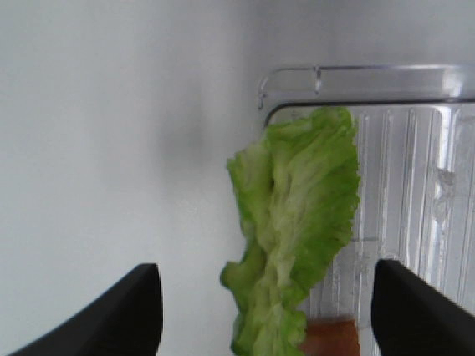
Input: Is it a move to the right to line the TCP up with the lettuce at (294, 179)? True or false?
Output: true
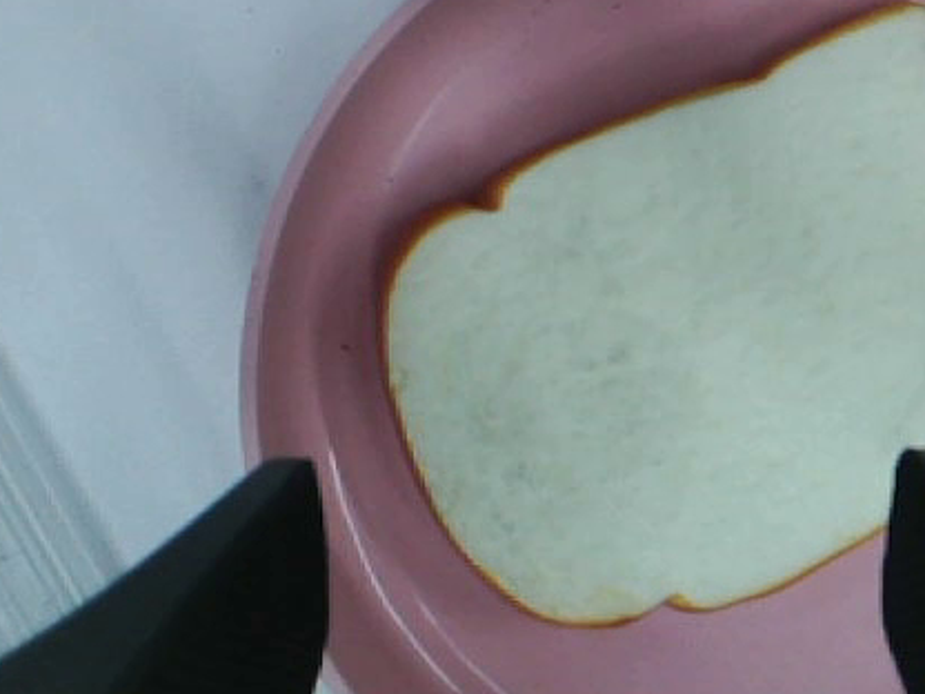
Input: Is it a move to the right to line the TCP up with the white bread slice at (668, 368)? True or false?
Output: true
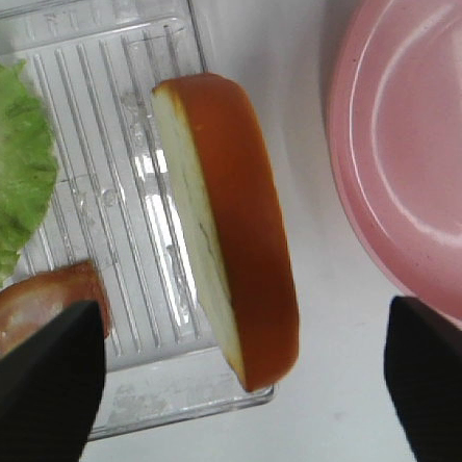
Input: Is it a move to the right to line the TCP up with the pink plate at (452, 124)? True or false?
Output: true
